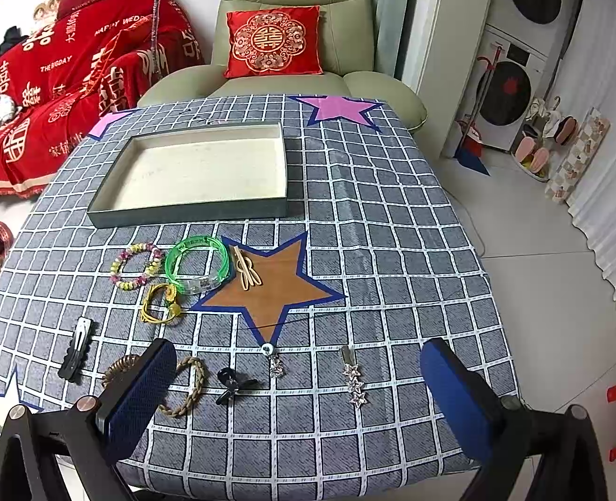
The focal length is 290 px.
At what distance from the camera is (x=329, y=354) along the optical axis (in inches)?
10.75

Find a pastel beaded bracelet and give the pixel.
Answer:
(138,264)

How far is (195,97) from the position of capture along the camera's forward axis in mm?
834

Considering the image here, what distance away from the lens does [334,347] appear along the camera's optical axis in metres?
0.278

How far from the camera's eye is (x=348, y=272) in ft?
1.099

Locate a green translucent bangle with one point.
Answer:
(196, 264)

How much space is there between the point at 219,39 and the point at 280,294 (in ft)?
4.504

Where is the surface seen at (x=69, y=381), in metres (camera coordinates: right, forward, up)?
(-0.263, 0.213, -0.143)

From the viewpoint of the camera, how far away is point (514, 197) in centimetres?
146.0

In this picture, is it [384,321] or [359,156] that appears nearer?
[384,321]

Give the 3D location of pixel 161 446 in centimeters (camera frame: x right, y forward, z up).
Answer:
(-13.5, 19.7, -18.1)

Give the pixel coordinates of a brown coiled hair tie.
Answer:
(119,368)

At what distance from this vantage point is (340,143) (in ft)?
1.682

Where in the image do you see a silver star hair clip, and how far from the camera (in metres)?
[354,382], 0.256 metres

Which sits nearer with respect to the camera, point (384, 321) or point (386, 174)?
point (384, 321)

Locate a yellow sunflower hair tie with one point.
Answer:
(161, 304)

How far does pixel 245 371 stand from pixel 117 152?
19.76 inches

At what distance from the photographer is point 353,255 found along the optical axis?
349 millimetres

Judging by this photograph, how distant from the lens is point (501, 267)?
1105mm

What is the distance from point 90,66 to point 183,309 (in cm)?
179.2

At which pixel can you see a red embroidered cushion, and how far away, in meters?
[274, 43], 0.975 meters

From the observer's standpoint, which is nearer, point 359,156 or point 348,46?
point 359,156

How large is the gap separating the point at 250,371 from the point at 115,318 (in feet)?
0.554
